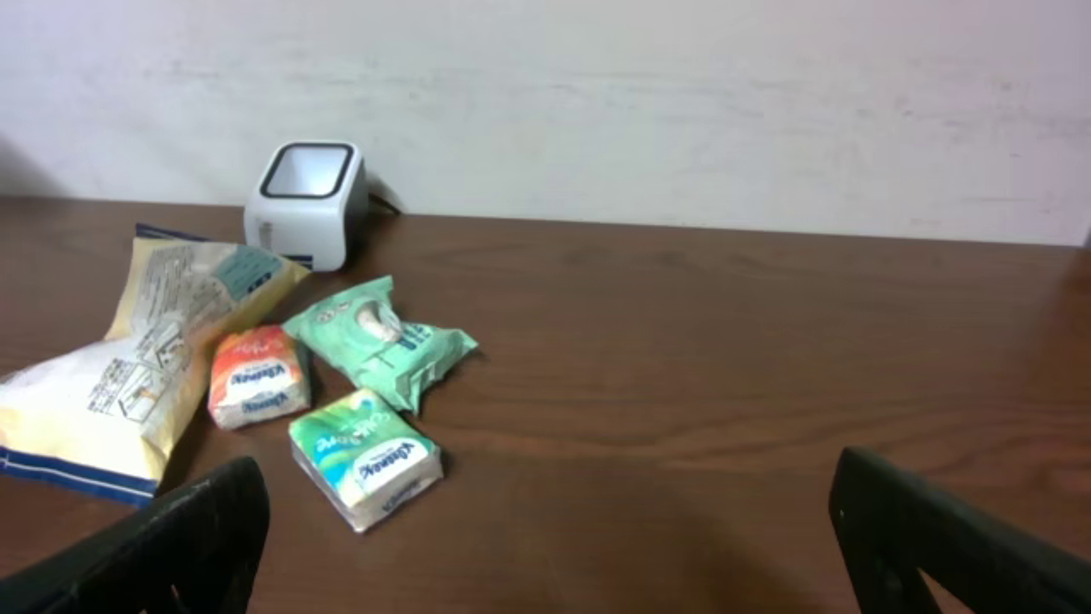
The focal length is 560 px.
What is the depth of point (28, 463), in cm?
27.6
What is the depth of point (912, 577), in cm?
8.1
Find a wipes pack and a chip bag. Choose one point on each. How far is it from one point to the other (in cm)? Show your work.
Wipes pack: pixel (365, 457), depth ~ 27.2 cm
Chip bag: pixel (96, 406), depth ~ 28.1 cm
Offset in the image plane ~ 14.4 cm
Depth offset = 28.1 - 27.2 = 0.9 cm
Straight-line distance = sqrt(offset in the image plane**2 + depth offset**2) = sqrt(14.4**2 + 0.9**2) = 14.4 cm
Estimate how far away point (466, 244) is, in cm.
55.5
